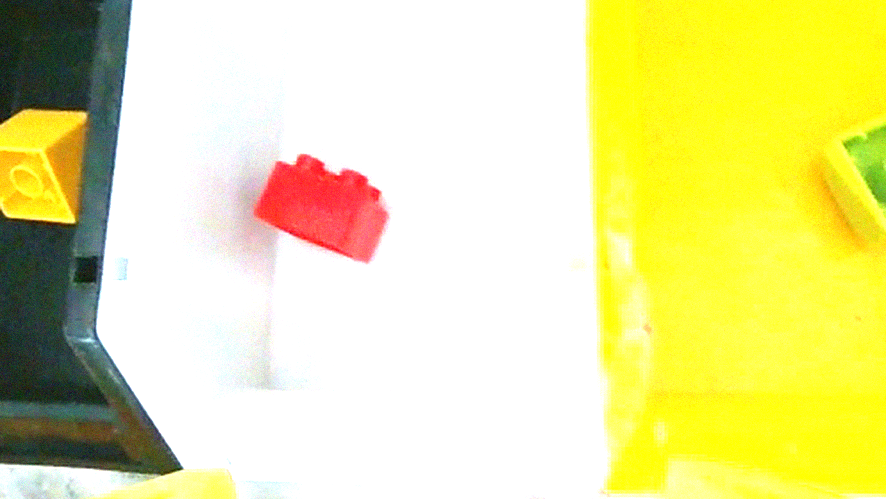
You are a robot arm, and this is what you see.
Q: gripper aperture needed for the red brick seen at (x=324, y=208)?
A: 2.4 cm
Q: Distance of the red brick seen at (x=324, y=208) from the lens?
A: 21.5 cm
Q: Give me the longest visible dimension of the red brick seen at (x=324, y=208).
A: 4.1 cm
